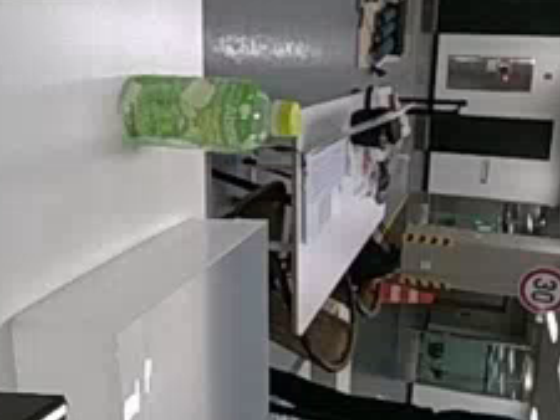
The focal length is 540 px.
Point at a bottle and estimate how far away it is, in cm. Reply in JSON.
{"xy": [212, 113], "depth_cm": 44.0}
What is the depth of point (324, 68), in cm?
384.3
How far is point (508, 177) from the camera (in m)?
9.580
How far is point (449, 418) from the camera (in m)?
2.122
